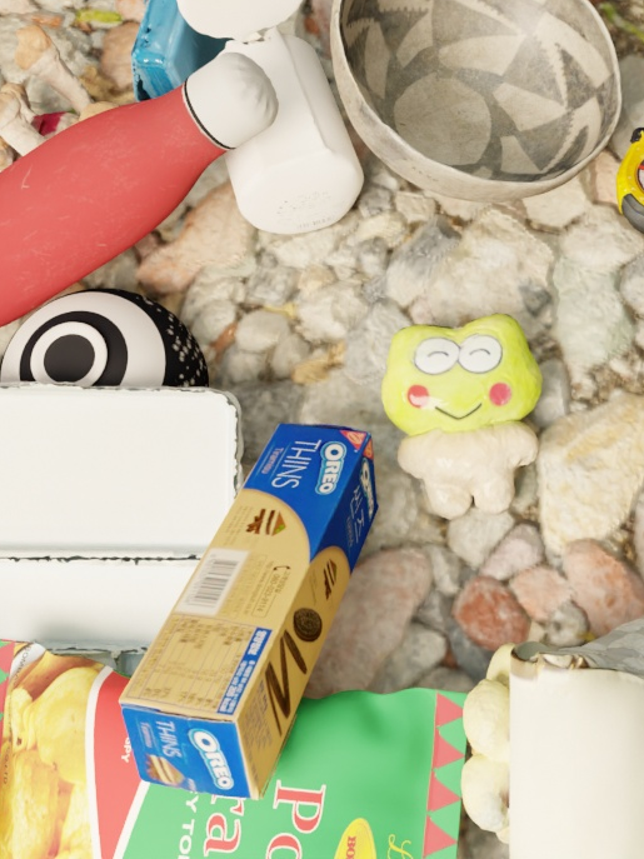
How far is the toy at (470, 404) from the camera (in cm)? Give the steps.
Edges: (460, 326), (460, 517)
Physical size ≈ 10.8 cm
Apparent size = 517 − 326 = 191 px
Focal length ≈ 1150 px
Distance = focal length × physical size ÷ apparent size = 1150 × 10.8 ÷ 191 = 65.0 cm
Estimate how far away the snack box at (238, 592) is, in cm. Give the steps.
Edges: (323, 424), (178, 788)
Physical size ≈ 19.3 cm
Apparent size = √((323 − 178)² + (788 − 424)²) = 392 px
Distance = focal length × physical size ÷ apparent size = 1150 × 19.3 ÷ 392 = 56.6 cm
